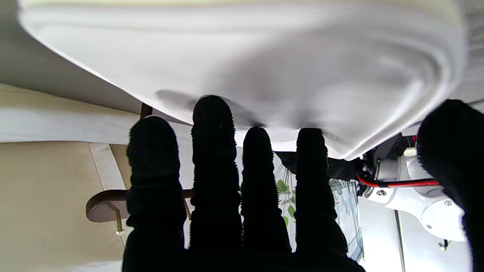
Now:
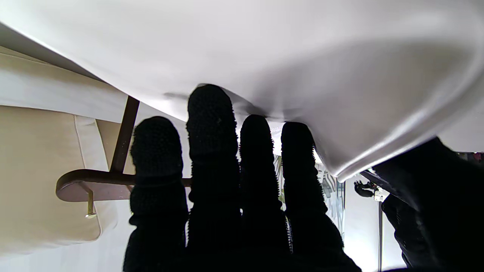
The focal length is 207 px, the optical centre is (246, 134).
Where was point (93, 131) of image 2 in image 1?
[108, 155]
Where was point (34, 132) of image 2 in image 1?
[54, 163]
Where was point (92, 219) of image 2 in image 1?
[117, 239]
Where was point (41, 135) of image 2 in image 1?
[60, 165]
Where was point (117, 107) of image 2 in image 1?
[126, 129]
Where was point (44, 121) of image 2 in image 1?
[62, 151]
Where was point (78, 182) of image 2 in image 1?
[106, 202]
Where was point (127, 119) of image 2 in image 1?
hidden
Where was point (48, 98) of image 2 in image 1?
[63, 130]
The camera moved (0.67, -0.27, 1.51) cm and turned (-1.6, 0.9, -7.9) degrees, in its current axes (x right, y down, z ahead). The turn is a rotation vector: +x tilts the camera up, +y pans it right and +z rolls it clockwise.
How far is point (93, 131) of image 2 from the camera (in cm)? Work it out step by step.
Match in image 1: (108, 155)
Lens distortion: small
With the camera's turn undone = (108, 155) rotated by (1.6, -0.9, 7.9) degrees = (102, 130)
Disparity in x = 102 - 93 = 9 px, too small to triangulate
Depth ≈ 40.5 cm
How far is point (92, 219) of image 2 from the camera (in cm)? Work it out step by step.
Match in image 1: (117, 239)
Lens distortion: small
With the camera's turn undone = (117, 239) rotated by (1.6, -0.9, 7.9) degrees = (101, 214)
Disparity in x = 101 - 92 = 9 px, too small to triangulate
Depth ≈ 36.2 cm
